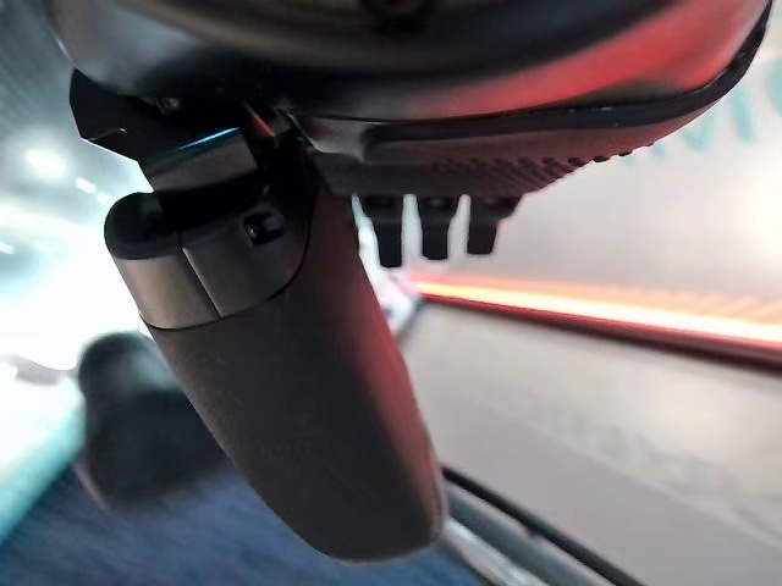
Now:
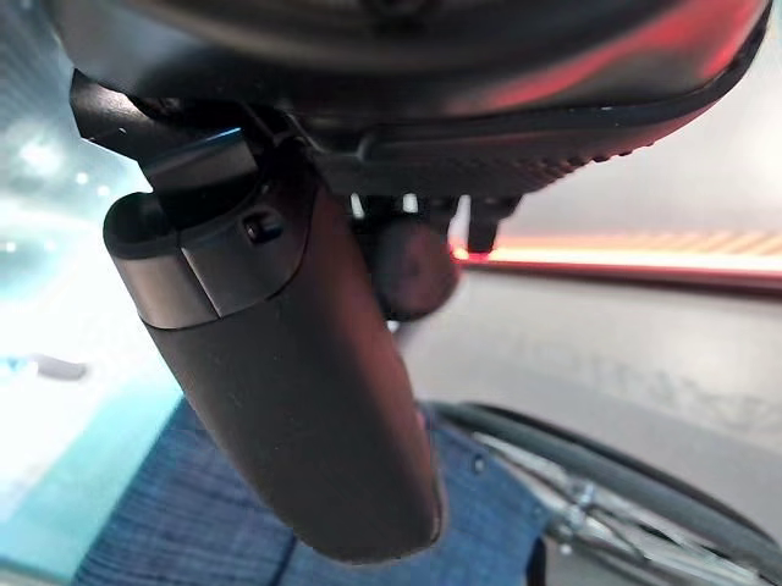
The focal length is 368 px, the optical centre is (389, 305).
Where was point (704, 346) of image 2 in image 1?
[670, 410]
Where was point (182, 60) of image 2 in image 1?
on the gripper
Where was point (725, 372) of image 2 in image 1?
[688, 440]
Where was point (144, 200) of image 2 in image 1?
on the gripper
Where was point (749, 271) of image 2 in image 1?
[715, 340]
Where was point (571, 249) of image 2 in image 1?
[546, 300]
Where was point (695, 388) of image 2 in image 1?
[659, 454]
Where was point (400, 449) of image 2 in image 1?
on the gripper
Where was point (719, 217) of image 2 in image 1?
[684, 286]
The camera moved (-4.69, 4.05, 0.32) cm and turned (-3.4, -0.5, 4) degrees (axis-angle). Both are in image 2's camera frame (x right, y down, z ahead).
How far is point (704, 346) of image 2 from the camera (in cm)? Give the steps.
Same point in image 1: (670, 410)
Lens distortion: small
Corrected for the turn = (670, 410) rotated by (3.4, 0.5, -4) degrees = (677, 368)
Shift in x = 677 - 704 = -27 px
Pixels from centre = 677 - 389 = 288 px
Depth = (focal length * move right - pixels from centre * move ahead) / shift = (368 * (-4.69) - 288 * 0.32) / (-27) = (-1725.92 - 92.16) / (-27) = -1818.08 / (-27) = 67.3 cm
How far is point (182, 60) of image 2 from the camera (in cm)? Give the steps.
Same point in image 1: it moves with the camera, so can't triangulate
Estimated depth ~ 4.3 cm
